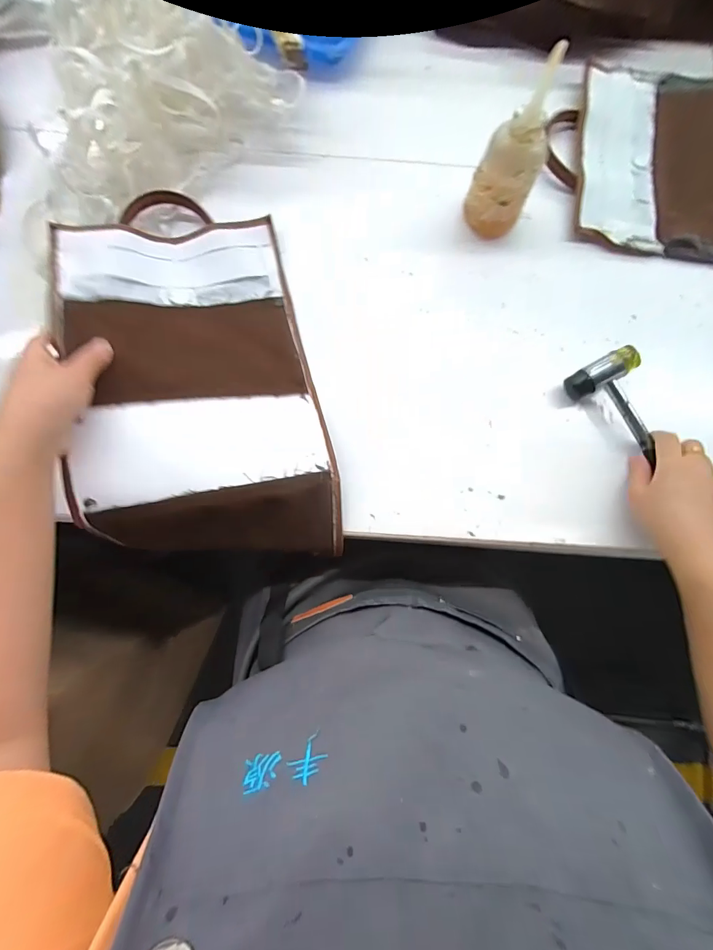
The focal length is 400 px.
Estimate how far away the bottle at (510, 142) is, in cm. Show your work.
Edges: (568, 41), (477, 237)
Physical span ~ 21.4 cm
Span in pixels = sqrt((568 - 477)**2 + (237 - 41)**2) = 216 px
Depth = focal length * physical span / span in pixels = 400 * 21.4 / 216 = 39.6 cm
